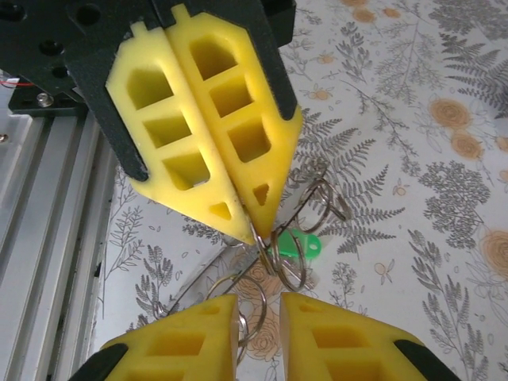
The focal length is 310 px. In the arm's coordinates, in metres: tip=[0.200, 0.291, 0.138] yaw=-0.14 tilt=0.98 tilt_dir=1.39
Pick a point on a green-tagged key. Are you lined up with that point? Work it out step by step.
Green-tagged key: at (301, 245)
Spot straight below the gripper: (248, 344)
Offset right in the picture ≈ 0.040 m
Offset up in the picture ≈ 0.066 m
Picture right, in the arm's axes = (cos(yaw), sin(yaw)) = (cos(-0.14), sin(-0.14)) = (0.990, -0.140)
Picture up, in the arm's axes = (-sin(yaw), cos(yaw)) = (0.140, 0.990)
Move = offset right × picture right + offset up × picture up = 0.040 × (0.990, -0.140) + 0.066 × (0.140, 0.990) = (0.049, 0.060) m
Goal = tip + move = (0.200, 0.291) + (0.049, 0.060) = (0.249, 0.351) m
Length of the move = √(0.049² + 0.060²) = 0.077 m
Lined up (within 0.02 m)? 0.077 ≥ 0.02, so no
